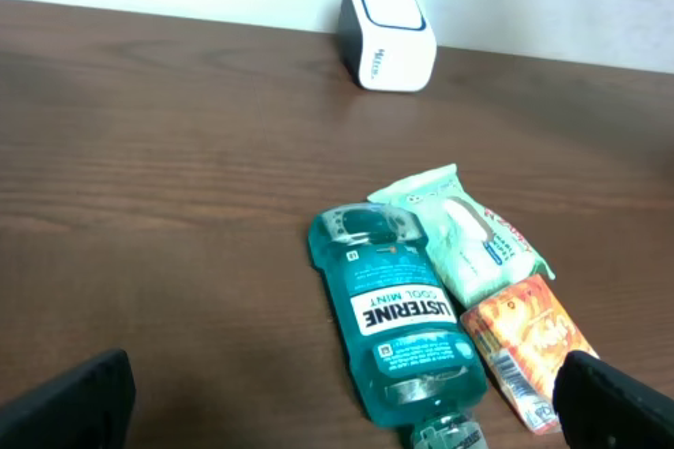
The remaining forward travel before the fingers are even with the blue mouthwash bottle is 9.2 cm.
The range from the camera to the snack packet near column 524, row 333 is 23.7 cm.
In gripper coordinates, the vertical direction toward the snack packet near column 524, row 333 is down.
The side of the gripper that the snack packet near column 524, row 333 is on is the right.
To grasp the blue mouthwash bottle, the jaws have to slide right.
